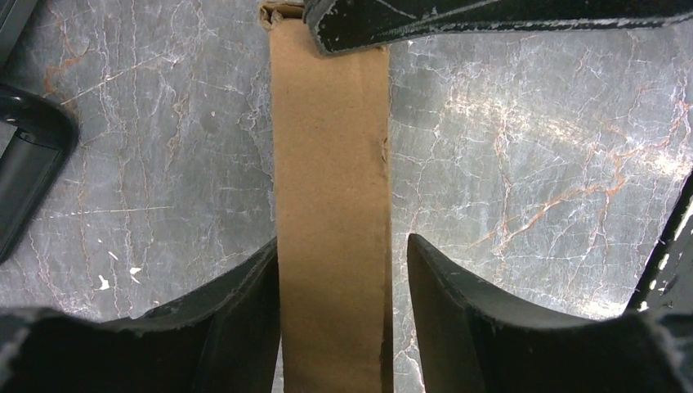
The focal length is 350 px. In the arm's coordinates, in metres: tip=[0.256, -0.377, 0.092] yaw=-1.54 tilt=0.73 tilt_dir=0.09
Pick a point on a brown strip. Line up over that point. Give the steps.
Brown strip: at (331, 164)
Spot straight below the gripper: (347, 241)
Offset right in the image ≈ -0.001 m
Offset up in the image ≈ 0.035 m
Image right, in the arm's axes = (cos(yaw), sin(yaw)) = (cos(-1.54), sin(-1.54)) = (0.031, -1.000)
Image up, in the arm's axes = (-sin(yaw), cos(yaw)) = (1.000, 0.031)
Move = offset right × image right + offset up × image up = -0.001 × (0.031, -1.000) + 0.035 × (1.000, 0.031) = (0.035, 0.002) m
New position = tip + move = (0.256, -0.377) + (0.035, 0.002) = (0.291, -0.375) m
Length of the move = √(0.035² + 0.002²) = 0.035 m
Lined up before the move (within 0.02 m)? 0.035 ≥ 0.02, so no
